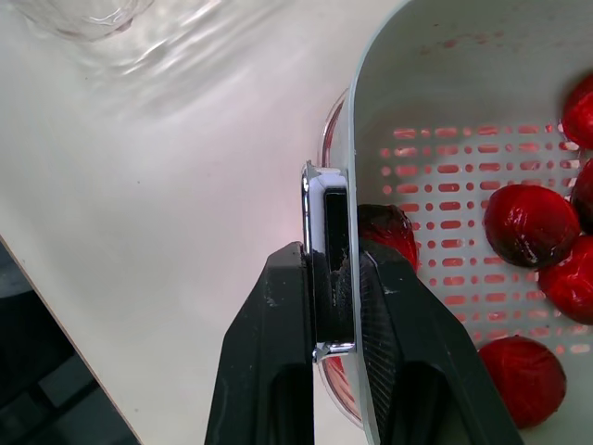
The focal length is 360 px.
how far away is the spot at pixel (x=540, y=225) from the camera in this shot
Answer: The depth is 14 centimeters.
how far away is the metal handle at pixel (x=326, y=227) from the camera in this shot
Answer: Roughly 8 centimeters from the viewpoint.
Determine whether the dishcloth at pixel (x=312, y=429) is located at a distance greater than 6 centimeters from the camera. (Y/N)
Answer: No dishcloth in view, so I can't say.
